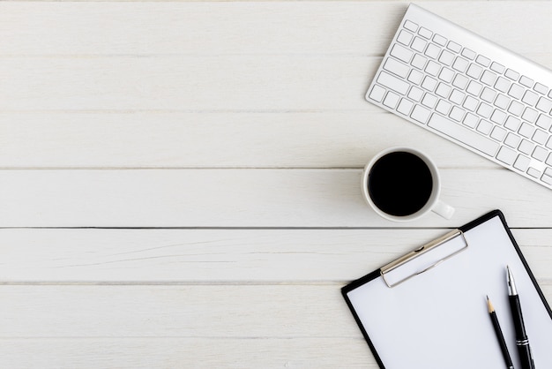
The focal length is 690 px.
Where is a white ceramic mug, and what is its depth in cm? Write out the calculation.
Pixel: (389, 190)
Opposite edges: (364, 168), (453, 208)
Size in the image = √((453 - 364)² + (208 - 168)²) = 98 px
Actual size ≈ 11.5 cm
Distance = focal length · actual size / size in the image = 690 · 11.5 / 98 = 81.0 cm
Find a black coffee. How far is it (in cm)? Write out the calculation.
Pixel: (399, 184)
Opposite edges: (368, 187), (432, 179)
Size in the image = √((432 - 368)² + (187 - 179)²) = 64 px
Actual size ≈ 7.7 cm
Distance = focal length · actual size / size in the image = 690 · 7.7 / 64 = 83.0 cm
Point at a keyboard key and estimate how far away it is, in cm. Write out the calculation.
Pixel: (463, 134)
Opposite edges: (429, 118), (496, 150)
Size in the image = √((496 - 429)² + (150 - 118)²) = 74 px
Actual size ≈ 9.1 cm
Distance = focal length · actual size / size in the image = 690 · 9.1 / 74 = 84.9 cm
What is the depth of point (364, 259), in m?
0.861
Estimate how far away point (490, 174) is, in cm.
85.9
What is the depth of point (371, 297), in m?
0.854
